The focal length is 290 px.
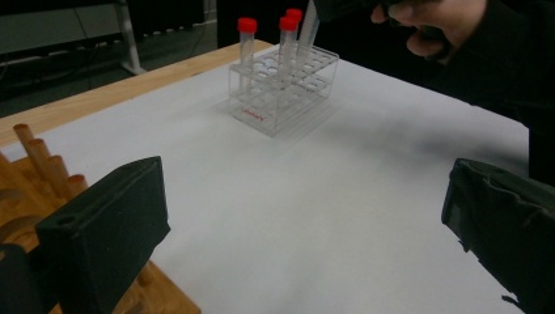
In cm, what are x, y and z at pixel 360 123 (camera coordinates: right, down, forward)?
(12.5, -5.1, 42.7)

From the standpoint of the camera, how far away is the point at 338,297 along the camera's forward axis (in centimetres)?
22.3

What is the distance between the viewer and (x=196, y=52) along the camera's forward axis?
2092mm

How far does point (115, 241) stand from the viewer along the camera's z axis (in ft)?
0.215

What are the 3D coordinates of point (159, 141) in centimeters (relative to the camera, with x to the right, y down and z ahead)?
(-14.3, -1.9, 34.3)

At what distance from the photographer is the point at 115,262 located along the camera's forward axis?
66mm

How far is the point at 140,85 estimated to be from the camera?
47.9cm

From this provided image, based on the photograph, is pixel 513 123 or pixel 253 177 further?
pixel 513 123

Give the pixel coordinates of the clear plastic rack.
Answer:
(282, 89)

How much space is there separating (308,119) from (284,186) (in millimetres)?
143

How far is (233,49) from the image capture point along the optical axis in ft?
2.137

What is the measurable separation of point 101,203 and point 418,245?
0.914 ft

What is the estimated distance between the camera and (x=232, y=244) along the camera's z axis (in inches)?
9.84

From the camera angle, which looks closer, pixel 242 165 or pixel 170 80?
pixel 242 165

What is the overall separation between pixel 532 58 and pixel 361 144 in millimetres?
189

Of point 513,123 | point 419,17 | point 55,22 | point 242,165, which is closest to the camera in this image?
point 419,17

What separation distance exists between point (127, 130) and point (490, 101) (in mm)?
410

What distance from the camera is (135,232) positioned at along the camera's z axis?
7.3 cm
